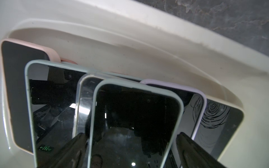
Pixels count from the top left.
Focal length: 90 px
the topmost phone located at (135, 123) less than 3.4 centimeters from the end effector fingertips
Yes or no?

yes

